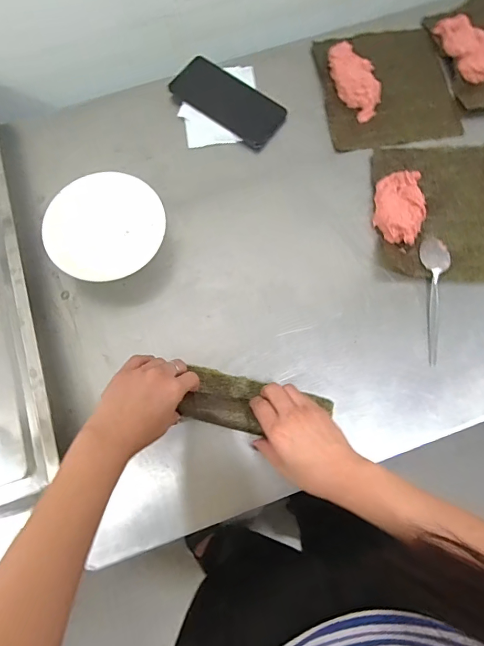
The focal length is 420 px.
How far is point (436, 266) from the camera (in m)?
0.523
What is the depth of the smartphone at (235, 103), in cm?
61.2
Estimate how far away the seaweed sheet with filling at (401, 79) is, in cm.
61.7
